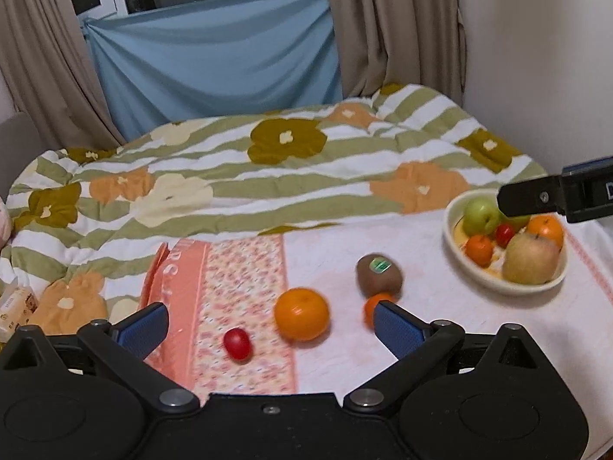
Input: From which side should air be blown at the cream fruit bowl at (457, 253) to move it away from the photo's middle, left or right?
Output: left
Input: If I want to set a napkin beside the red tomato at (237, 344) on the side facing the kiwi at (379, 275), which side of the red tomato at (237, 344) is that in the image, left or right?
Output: right
